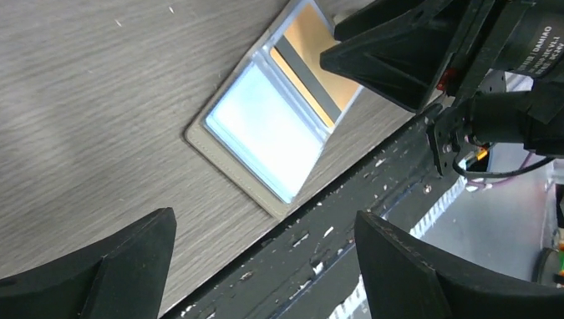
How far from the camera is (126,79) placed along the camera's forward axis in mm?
209

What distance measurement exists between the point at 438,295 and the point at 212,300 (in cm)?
21.0

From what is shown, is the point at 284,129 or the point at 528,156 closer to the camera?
the point at 284,129

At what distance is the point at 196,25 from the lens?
234 mm

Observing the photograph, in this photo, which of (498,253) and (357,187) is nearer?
(357,187)

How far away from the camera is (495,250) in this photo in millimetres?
568

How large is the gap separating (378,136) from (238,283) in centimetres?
19.6

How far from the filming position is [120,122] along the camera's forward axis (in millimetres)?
209

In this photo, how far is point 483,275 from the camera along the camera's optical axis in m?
0.079

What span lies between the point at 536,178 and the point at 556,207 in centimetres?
15.1

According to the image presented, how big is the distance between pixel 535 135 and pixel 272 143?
0.303 meters

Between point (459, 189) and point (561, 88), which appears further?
point (459, 189)

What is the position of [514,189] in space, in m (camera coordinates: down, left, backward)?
(0.049, -0.379, -0.598)

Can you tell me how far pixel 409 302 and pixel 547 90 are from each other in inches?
15.26

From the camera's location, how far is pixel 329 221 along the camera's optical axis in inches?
12.85

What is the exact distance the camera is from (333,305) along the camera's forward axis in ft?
1.097

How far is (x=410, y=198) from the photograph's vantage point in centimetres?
40.2

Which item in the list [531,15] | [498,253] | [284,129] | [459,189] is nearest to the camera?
[531,15]

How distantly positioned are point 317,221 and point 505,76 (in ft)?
1.303

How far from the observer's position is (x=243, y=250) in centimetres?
27.0

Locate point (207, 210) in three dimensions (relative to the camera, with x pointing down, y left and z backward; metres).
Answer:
(0.036, 0.052, -0.248)

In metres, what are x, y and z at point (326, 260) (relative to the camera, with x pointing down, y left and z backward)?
(0.093, -0.040, -0.328)

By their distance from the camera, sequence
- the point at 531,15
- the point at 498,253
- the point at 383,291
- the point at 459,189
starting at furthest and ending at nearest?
1. the point at 498,253
2. the point at 459,189
3. the point at 531,15
4. the point at 383,291
